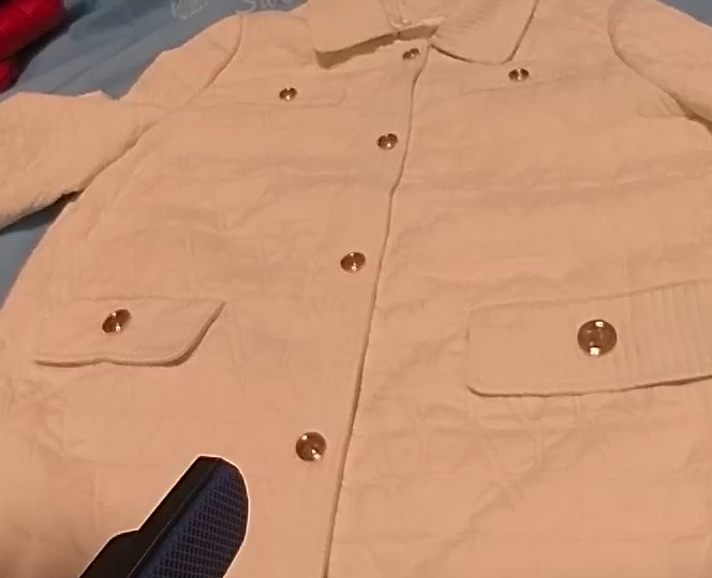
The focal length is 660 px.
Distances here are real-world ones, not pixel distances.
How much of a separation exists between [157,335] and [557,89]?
1.009 feet

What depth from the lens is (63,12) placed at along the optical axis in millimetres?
802

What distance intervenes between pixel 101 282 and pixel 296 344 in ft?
0.559

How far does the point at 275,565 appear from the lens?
264 mm

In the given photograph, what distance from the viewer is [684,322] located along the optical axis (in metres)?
0.284

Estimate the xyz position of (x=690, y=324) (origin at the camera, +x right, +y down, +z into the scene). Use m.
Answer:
(0.155, 0.017, 0.282)

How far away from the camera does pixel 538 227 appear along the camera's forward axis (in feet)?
1.139

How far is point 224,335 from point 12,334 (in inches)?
7.17

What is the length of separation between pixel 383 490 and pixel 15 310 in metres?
0.318

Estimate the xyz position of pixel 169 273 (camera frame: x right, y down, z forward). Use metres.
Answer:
(-0.121, -0.009, 0.417)

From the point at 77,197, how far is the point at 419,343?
0.345 meters

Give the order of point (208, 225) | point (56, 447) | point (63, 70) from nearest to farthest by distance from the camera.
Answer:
point (56, 447), point (208, 225), point (63, 70)

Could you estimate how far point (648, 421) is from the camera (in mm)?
259

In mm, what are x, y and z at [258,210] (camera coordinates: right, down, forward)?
(-66, -51, 438)

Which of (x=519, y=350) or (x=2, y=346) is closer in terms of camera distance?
(x=519, y=350)

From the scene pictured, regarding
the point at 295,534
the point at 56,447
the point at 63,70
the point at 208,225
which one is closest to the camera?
the point at 295,534

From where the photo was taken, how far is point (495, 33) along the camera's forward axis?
0.500m

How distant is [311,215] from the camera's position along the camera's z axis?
41.9 cm

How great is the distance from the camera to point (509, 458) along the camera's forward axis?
0.883 feet

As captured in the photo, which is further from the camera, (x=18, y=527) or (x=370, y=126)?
(x=370, y=126)

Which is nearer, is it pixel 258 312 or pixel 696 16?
pixel 258 312

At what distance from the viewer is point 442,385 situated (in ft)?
0.999

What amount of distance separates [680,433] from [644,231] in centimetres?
12.4
